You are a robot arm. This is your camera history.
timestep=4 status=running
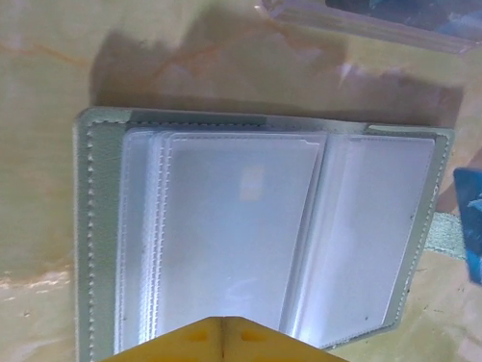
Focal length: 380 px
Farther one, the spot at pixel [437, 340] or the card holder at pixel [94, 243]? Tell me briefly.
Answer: I think the spot at pixel [437, 340].
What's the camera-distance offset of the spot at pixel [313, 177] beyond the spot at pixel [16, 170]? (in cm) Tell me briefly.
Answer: 3.7 cm more distance.
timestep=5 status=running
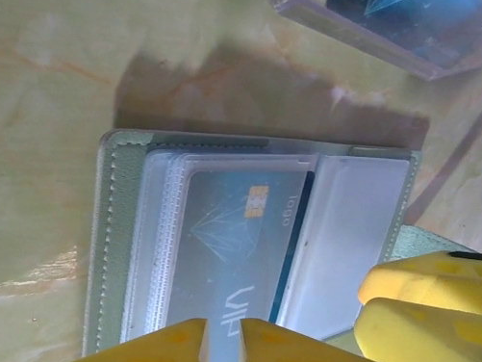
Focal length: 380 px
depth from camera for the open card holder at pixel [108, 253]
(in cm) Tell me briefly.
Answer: About 10.6 cm.
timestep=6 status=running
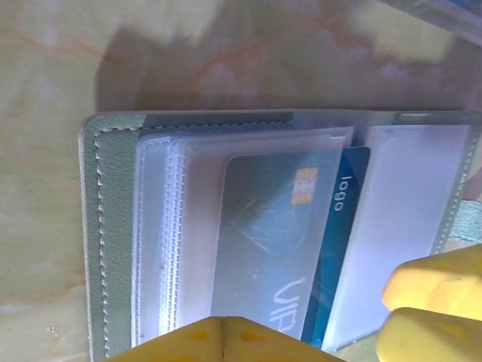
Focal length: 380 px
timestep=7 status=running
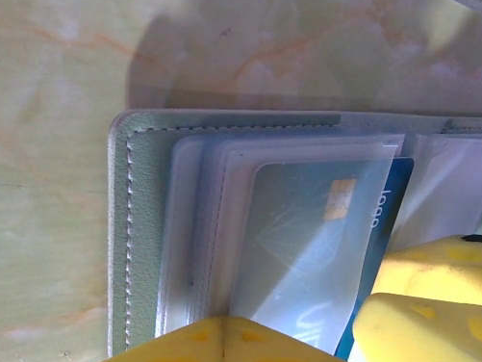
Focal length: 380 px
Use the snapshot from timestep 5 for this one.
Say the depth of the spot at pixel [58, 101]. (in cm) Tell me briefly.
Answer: Close to 8.9 cm.
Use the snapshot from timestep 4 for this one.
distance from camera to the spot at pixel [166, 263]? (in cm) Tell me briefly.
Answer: 10.7 cm, roughly.
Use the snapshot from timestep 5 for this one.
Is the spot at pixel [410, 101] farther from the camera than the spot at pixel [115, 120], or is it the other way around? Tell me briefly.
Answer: The spot at pixel [410, 101] lies farther out.
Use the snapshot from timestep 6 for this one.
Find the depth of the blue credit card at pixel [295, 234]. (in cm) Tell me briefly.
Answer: Estimated at 12.5 cm.
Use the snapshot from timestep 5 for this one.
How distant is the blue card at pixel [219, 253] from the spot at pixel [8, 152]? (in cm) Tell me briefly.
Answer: Around 6.6 cm.
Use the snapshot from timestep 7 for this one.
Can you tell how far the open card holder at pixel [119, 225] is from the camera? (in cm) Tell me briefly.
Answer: Approximately 7.8 cm.
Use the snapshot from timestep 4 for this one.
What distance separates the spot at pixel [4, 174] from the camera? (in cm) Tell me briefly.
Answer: Approximately 8.9 cm.
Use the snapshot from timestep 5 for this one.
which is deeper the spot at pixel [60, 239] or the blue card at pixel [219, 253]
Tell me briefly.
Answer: That would be the blue card at pixel [219, 253].
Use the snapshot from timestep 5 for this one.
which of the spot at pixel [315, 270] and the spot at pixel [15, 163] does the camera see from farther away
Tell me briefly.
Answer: The spot at pixel [315, 270] is more distant.
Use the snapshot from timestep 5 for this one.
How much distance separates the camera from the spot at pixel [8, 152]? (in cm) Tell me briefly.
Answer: 8.6 cm or so.
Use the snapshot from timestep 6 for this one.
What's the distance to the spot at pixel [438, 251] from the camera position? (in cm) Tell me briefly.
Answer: Close to 18.1 cm.
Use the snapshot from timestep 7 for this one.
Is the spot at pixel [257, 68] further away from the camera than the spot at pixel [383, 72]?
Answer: No.
